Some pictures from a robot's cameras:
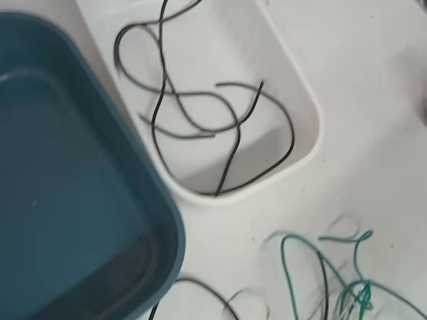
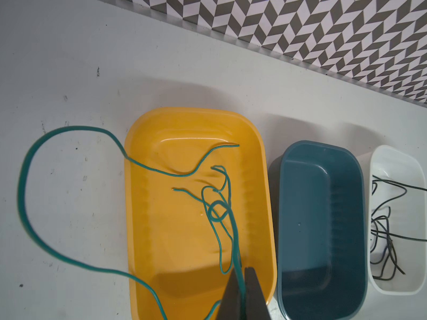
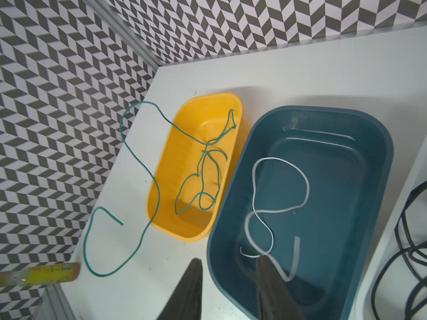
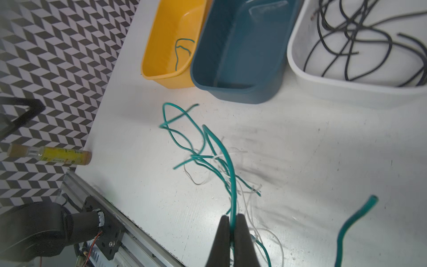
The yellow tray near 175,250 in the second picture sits 10.0 inches from the camera.
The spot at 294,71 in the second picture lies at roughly 14.7 inches from the camera.
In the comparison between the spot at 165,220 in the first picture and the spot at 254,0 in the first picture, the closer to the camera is the spot at 165,220 in the first picture.
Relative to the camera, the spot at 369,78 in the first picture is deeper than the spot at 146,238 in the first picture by 5.5 inches.
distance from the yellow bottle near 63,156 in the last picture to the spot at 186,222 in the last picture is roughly 17.7 inches
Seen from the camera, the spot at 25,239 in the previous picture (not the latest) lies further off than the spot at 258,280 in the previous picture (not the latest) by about 17.3 inches.
